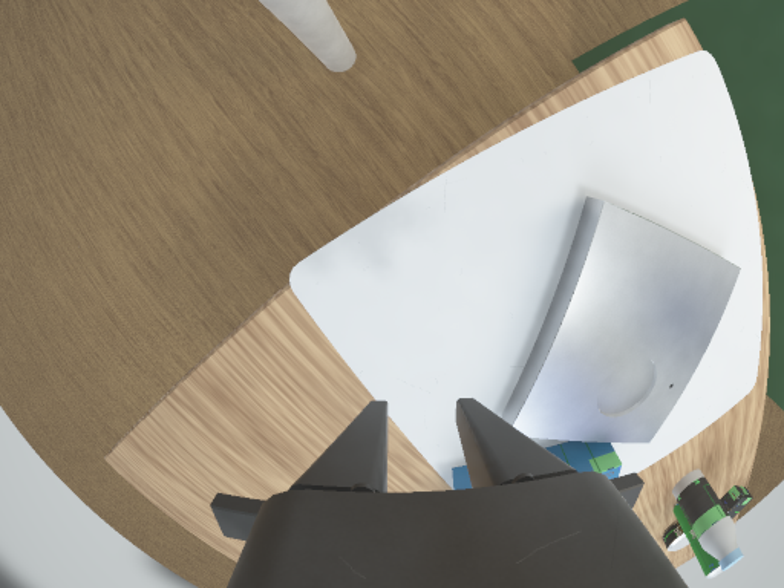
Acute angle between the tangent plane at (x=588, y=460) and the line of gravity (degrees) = 0°
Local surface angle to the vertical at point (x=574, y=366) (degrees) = 90°
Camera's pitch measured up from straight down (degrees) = 22°
